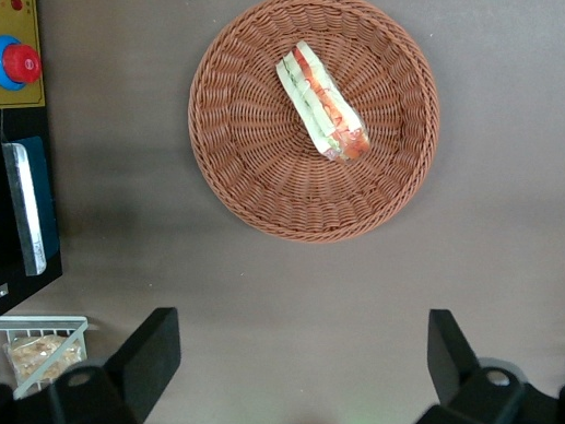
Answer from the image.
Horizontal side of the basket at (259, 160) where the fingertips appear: right
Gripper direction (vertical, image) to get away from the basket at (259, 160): down.
